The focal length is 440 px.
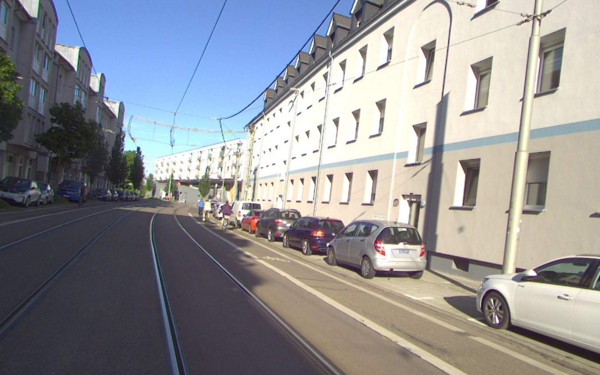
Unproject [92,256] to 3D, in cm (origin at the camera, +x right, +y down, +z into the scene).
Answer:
(-453, 145, 973)

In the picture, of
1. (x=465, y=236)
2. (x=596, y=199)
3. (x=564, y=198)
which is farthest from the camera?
(x=465, y=236)

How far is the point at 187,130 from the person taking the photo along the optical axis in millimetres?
37784

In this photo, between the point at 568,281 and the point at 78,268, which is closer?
the point at 568,281

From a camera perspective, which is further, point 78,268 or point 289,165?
point 289,165

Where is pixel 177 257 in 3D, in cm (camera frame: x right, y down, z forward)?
(-307, 171, 1104)

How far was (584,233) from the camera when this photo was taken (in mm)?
9656

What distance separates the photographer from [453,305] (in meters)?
9.09

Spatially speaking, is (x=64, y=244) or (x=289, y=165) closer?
(x=64, y=244)

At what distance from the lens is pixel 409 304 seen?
29.5 feet

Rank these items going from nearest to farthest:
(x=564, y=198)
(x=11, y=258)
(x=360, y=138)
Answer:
(x=11, y=258) → (x=564, y=198) → (x=360, y=138)

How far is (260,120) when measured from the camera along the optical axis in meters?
47.2

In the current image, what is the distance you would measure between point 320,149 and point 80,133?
22.6m

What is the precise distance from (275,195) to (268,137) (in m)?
7.47

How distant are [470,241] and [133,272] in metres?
9.72

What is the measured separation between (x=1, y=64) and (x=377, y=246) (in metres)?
22.4

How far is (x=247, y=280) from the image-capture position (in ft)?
29.3

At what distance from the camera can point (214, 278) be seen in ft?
28.5

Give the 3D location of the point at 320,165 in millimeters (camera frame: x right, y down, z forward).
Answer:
(1240, -1224, 25861)

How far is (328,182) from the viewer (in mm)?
25096

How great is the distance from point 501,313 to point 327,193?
714 inches

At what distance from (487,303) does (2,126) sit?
2460cm

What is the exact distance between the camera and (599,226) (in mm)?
9323
